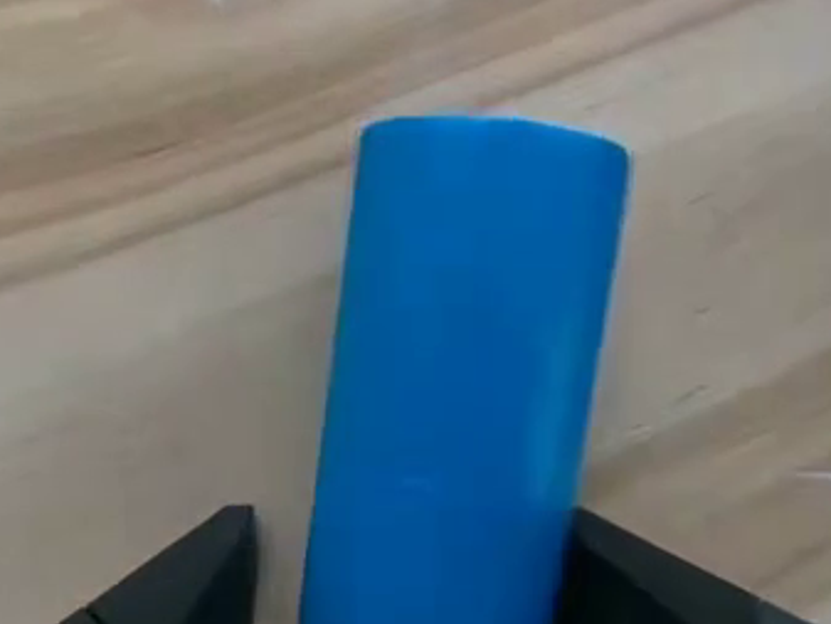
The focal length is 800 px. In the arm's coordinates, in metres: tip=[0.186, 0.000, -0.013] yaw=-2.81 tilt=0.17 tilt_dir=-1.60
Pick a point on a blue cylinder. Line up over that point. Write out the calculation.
Blue cylinder: pixel (467, 410)
Spot straight below the gripper: (408, 533)
Offset right in the image: about 0.002 m
Offset up in the image: about 0.021 m
Image right, in the arm's axes = (cos(yaw), sin(yaw)) = (cos(-2.81), sin(-2.81)) = (-0.946, -0.326)
Image up, in the arm's axes = (-sin(yaw), cos(yaw)) = (0.326, -0.946)
Move = offset right * image right + offset up * image up = 0.002 * (-0.946, -0.326) + 0.021 * (0.326, -0.946) = (0.005, -0.021) m
Target = tip + move = (0.186, 0.000) + (0.005, -0.021) = (0.191, -0.021) m
Length of the move = sqrt(0.005^2 + (-0.021)^2) = 0.022 m
Already lined up (within 0.02 m)? 0.022 >= 0.02, so no
